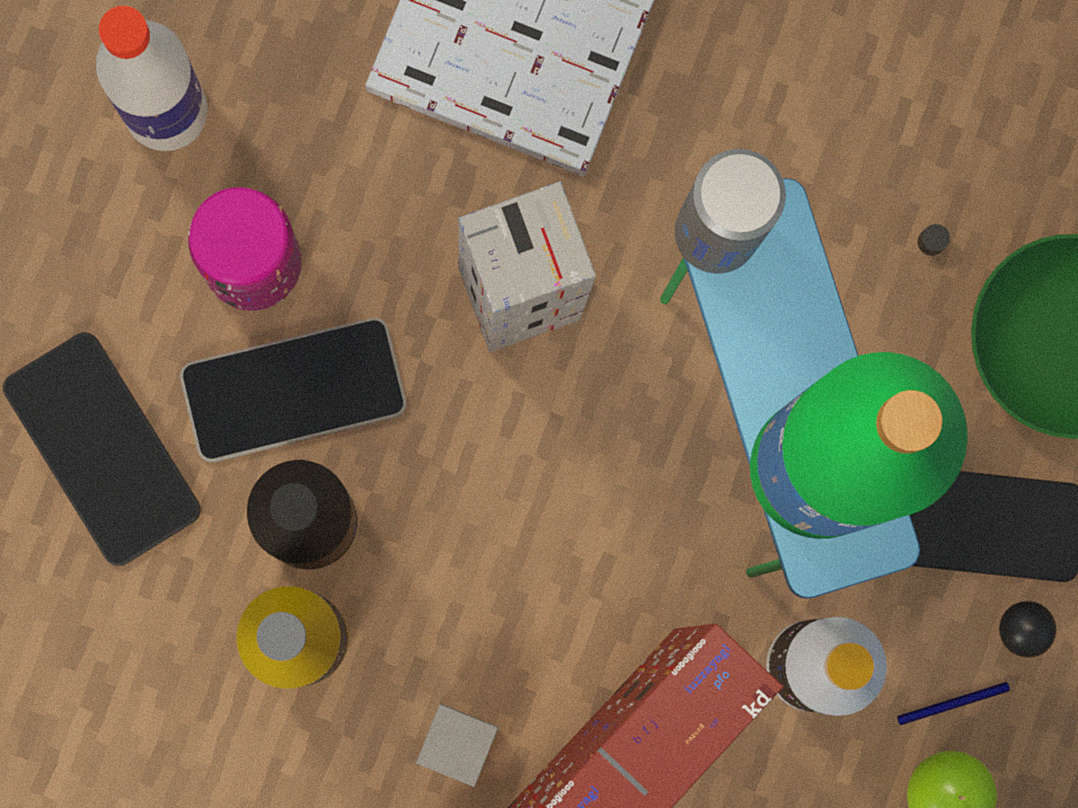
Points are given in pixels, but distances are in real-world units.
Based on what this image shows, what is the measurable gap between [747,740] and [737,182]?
494mm

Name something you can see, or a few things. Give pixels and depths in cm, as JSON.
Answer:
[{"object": "phone", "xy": [293, 390], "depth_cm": 176.3}, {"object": "bottle", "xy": [291, 637], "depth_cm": 154.8}]

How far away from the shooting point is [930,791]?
170.7 cm

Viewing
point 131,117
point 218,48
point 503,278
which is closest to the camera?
point 503,278

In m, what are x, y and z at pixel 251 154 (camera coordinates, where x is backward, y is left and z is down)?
(-1.788, 0.206, -0.179)

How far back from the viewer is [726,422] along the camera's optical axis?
1780mm

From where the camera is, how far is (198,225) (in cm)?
166.1

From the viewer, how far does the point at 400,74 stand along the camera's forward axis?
177.7 centimetres

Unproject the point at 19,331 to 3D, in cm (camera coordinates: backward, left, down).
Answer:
(-176.9, 36.8, -5.1)

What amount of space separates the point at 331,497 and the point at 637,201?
33.5 cm

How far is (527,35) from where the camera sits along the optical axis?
1783mm

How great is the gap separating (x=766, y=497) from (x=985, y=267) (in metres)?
0.381

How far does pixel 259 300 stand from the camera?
172.7cm

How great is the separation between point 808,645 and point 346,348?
394 millimetres

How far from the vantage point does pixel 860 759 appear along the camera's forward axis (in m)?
1.759

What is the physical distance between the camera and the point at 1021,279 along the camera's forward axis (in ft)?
5.853

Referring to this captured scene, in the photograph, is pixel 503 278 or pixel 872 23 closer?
pixel 503 278

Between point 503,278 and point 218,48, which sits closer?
point 503,278
